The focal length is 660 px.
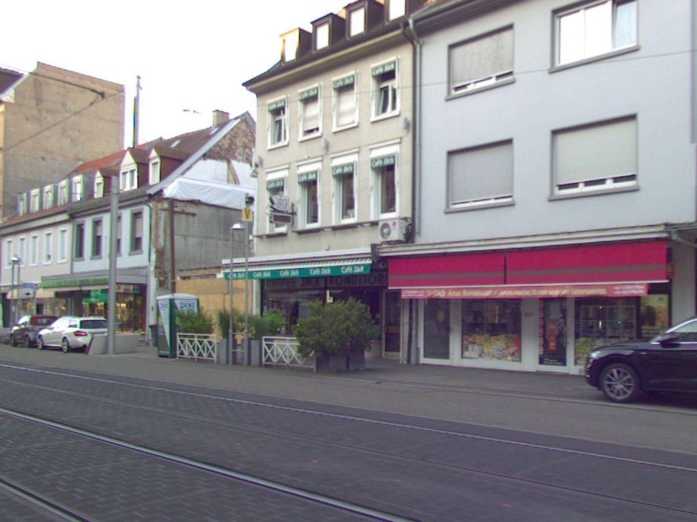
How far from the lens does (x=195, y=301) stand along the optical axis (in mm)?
25607

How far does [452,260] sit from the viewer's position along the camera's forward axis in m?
17.9

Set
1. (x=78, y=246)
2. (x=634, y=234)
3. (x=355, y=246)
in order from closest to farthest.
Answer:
1. (x=634, y=234)
2. (x=355, y=246)
3. (x=78, y=246)

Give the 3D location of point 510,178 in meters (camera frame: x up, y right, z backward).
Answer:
(2.28, 4.63, -18.61)

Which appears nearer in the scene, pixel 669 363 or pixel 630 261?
pixel 669 363

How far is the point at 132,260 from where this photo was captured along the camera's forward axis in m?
34.8

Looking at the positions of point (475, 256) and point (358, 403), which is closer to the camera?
point (358, 403)

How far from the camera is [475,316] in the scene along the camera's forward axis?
1898 cm

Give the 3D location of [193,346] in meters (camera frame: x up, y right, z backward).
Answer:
(-2.82, -5.16, -22.82)

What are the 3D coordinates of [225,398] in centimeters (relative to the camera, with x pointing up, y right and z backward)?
(-234, -211, -1170)

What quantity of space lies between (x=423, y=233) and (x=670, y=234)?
8.34m

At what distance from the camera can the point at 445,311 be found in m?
19.8

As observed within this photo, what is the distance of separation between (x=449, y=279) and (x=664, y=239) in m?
5.76

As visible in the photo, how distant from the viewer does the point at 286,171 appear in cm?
2588

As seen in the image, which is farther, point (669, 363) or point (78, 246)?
point (78, 246)

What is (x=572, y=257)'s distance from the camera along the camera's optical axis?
15279 millimetres

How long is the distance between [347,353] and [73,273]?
2680cm

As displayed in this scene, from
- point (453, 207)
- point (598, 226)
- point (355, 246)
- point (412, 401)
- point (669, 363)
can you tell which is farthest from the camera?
point (355, 246)

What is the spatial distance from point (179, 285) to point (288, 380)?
51.8 feet

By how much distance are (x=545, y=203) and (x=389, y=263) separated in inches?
191

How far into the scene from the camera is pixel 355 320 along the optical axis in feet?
59.7

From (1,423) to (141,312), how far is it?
26608mm

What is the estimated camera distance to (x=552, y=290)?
1560 centimetres
